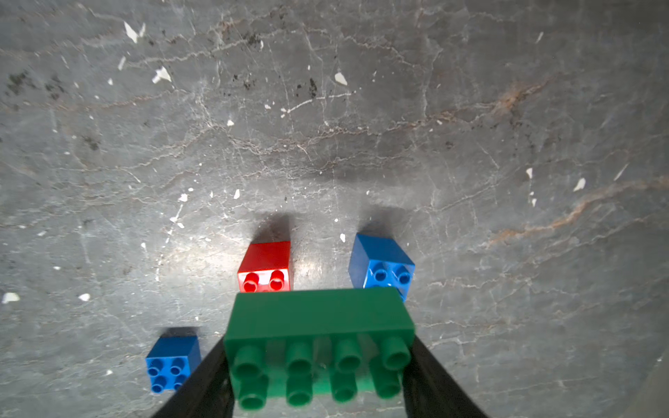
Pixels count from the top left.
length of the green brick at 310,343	6.0 cm.
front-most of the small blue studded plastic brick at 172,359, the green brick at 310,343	The green brick.
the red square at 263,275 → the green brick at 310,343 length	8.1 cm.
